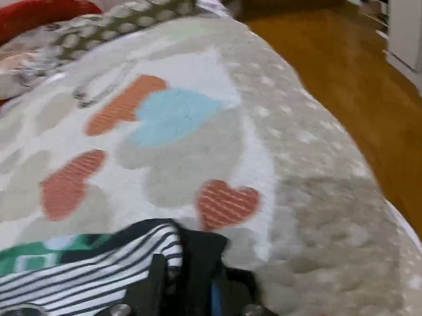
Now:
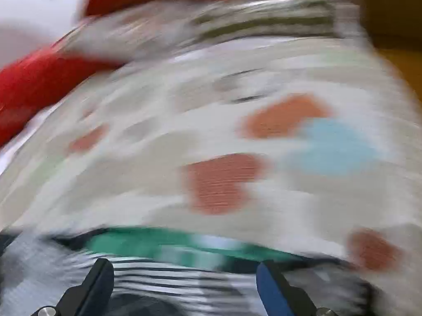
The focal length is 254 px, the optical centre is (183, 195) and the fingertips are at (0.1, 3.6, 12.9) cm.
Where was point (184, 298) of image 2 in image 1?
[42, 302]
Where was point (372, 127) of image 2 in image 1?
[213, 81]
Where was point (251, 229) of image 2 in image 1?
[97, 220]
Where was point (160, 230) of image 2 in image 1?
[21, 246]
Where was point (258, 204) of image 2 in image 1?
[103, 193]
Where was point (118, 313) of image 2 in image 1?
out of view
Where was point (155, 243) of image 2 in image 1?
[11, 259]
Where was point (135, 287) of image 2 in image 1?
[4, 305]
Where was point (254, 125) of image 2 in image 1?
[100, 121]
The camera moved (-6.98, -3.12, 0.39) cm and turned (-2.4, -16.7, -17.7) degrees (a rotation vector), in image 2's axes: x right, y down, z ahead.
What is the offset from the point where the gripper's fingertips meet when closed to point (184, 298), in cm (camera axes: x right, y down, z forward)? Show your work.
In image 1: (42, 302)
Lens distortion: too large to triangulate
Depth by eye ≈ 18.5 cm
Right of the camera ≈ 0.0 cm
Down from the camera ≈ 8.0 cm
From the fingertips = (right, down, depth) - fingertips = (0.0, 8.0, 18.5) - (0.1, 3.6, 12.9) = (-0.1, 4.4, 5.6) cm
If I closed now, would that point be between the fingertips? no
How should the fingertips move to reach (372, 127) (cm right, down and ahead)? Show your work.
In image 1: (213, 81)
Lens distortion: too large to triangulate
Depth by eye ≈ 21.9 cm
Right of the camera ≈ 21.2 cm
Down from the camera ≈ -7.7 cm
From the fingertips = (right, down, depth) - fingertips = (21.2, -7.7, 21.9) - (0.1, 3.6, 12.9) = (21.1, -11.3, 9.0) cm
If I closed now, would that point be between the fingertips? no
